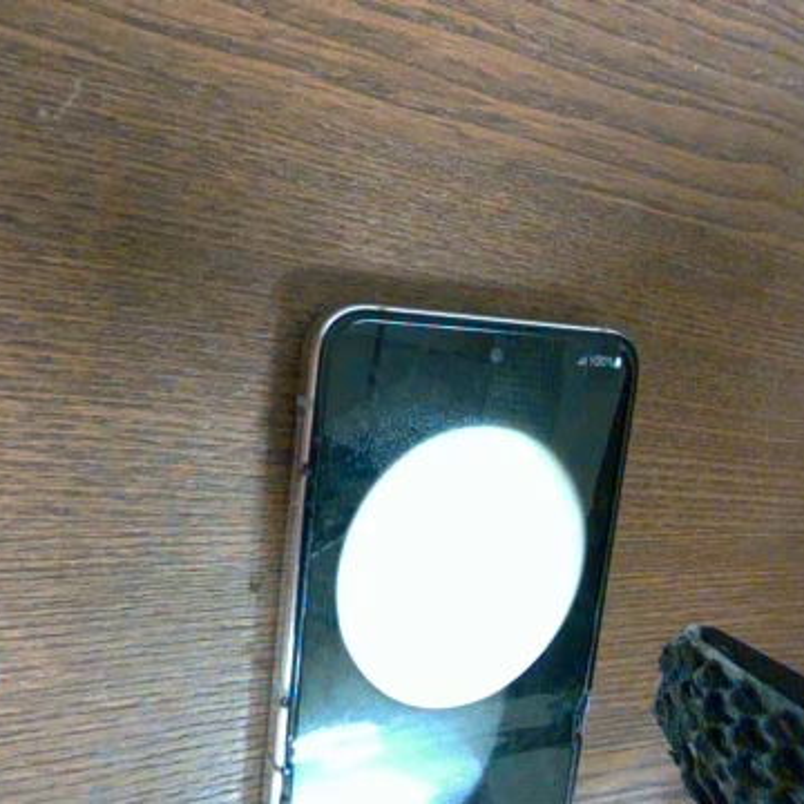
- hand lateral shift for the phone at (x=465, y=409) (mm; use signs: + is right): 23
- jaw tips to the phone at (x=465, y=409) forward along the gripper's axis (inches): 2
